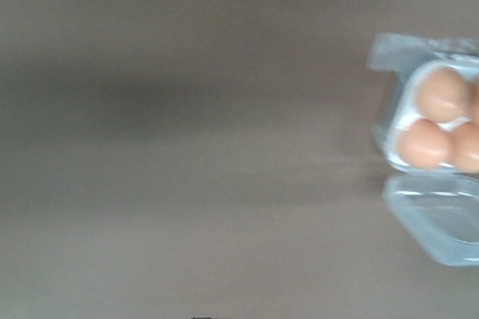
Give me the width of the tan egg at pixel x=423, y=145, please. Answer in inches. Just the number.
1.6
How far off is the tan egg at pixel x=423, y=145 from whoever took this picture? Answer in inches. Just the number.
15.8
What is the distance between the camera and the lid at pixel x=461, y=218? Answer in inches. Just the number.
16.4
